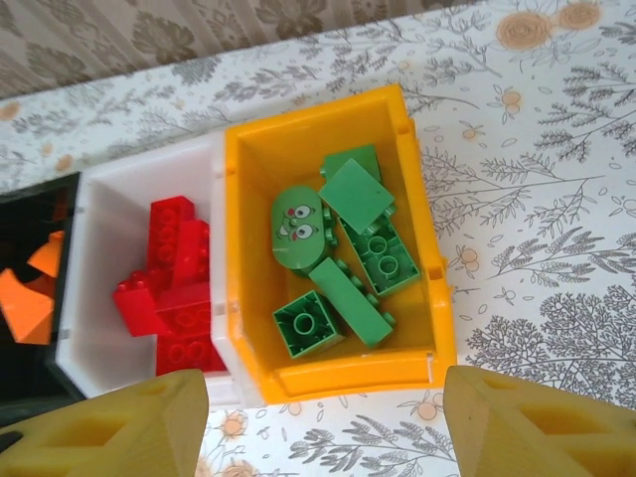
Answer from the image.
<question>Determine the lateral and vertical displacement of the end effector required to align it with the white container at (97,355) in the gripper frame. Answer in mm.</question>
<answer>Left: 153 millimeters, then down: 112 millimeters.</answer>
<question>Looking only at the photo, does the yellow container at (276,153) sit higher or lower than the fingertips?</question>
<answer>Higher.</answer>
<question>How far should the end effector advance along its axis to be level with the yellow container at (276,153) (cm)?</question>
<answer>Approx. 20.8 centimeters.</answer>
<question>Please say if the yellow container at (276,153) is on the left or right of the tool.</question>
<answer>Left.</answer>
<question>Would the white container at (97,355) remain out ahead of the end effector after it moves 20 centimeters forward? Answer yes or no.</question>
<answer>No.</answer>
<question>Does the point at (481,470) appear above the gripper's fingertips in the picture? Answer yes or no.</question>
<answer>No.</answer>
